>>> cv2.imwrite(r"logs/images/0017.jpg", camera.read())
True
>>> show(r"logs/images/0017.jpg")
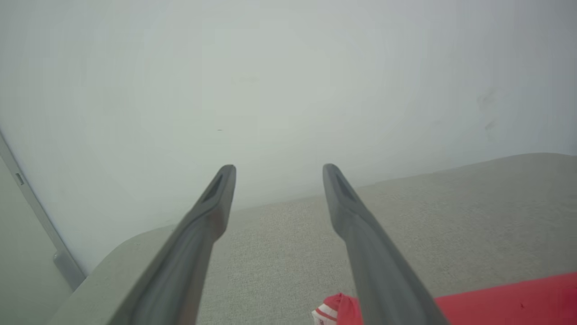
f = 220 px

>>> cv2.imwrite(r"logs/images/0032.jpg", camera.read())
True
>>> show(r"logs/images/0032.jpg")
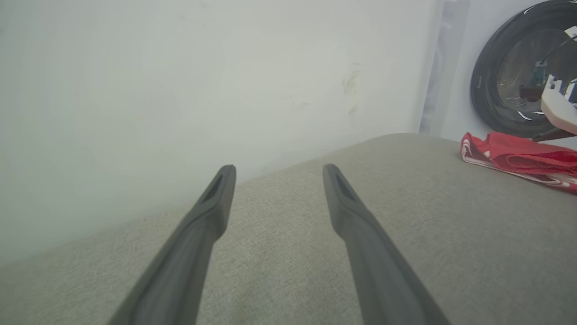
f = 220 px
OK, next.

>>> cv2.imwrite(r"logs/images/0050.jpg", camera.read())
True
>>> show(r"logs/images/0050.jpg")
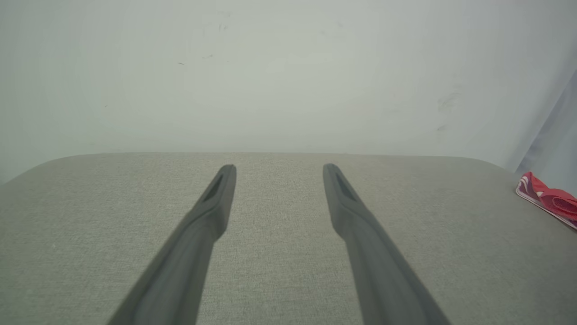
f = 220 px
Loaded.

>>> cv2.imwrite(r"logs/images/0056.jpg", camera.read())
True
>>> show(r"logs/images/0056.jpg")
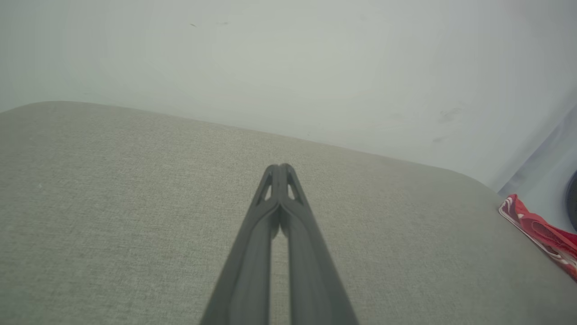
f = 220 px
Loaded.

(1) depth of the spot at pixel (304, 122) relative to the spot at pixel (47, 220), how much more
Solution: 510 mm
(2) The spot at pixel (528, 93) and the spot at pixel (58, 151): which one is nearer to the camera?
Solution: The spot at pixel (58, 151)
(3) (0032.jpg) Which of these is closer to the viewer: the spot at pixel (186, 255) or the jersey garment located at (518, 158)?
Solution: The spot at pixel (186, 255)
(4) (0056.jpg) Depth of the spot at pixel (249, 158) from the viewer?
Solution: 362 mm
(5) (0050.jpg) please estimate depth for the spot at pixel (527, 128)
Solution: 858 mm
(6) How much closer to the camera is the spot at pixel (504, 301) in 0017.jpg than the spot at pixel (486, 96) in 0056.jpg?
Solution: 524 mm
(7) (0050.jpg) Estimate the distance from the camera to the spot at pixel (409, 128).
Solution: 763 mm
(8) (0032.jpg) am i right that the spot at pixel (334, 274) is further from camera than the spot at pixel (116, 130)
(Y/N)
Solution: N
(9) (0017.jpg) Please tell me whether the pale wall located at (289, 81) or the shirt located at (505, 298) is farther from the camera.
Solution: The pale wall
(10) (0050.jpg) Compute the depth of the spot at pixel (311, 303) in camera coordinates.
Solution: 207 mm
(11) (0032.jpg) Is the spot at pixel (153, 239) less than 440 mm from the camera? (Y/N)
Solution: Y
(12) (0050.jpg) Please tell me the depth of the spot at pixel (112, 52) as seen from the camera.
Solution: 523 mm
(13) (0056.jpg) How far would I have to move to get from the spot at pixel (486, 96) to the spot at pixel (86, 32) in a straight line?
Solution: 1194 mm
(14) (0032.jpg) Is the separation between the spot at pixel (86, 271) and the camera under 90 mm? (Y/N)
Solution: N
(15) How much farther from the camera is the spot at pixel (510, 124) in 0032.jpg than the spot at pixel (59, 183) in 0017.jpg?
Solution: 210 mm
